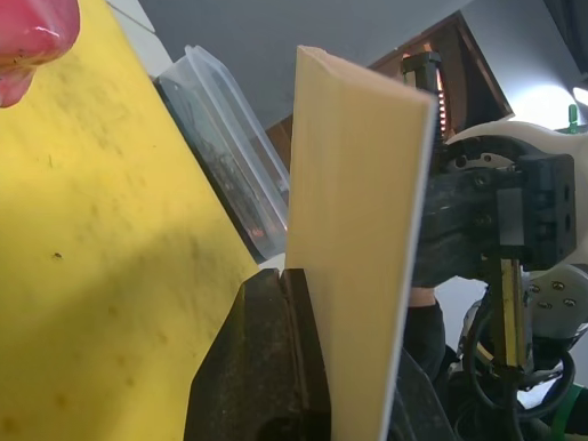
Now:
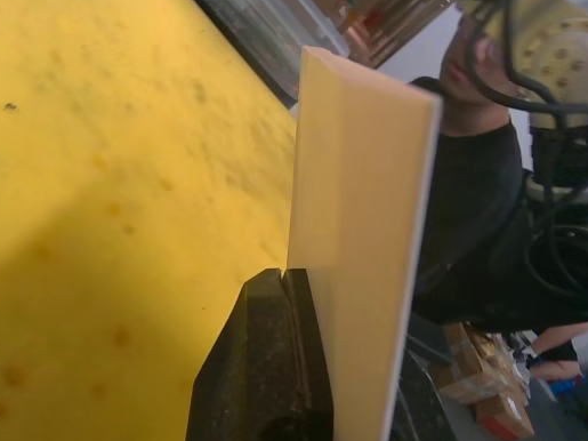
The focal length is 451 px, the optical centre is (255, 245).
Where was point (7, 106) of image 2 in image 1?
[55, 255]
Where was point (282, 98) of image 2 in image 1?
[255, 257]
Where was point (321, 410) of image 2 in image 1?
on the gripper
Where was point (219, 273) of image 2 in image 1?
hidden
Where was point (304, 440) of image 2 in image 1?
on the gripper
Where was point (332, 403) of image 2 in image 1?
on the gripper
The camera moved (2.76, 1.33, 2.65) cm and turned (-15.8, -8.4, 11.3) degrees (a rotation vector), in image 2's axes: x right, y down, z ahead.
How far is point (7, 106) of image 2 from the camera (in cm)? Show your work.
Match in image 1: (55, 255)
Lens distortion: small
Without the rotation = (55, 255) rotated by (15.8, 8.4, -11.3) degrees = (120, 164)
Shift in x = 120 - 7 = 113 px
Pixels from centre = 120 - 255 = -135 px
Depth = (focal length * move right - pixels from centre * move ahead) / shift = (451 * 2.76 - (-135) * 2.65) / 113 = (1244.76 - (-357.75)) / 113 = 1602.51 / 113 = 14.2 cm
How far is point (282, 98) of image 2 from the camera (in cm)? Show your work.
Match in image 1: (255, 257)
Lens distortion: small
Without the rotation = (255, 257) rotated by (15.8, 8.4, -11.3) degrees = (312, 123)
Shift in x = 312 - 282 = 30 px
Pixels from centre = 312 - 255 = 57 px
Depth = (focal length * move right - pixels from centre * move ahead) / shift = (451 * 2.76 - 57 * 2.65) / 30 = (1244.76 - 151.05) / 30 = 1093.71 / 30 = 36.5 cm
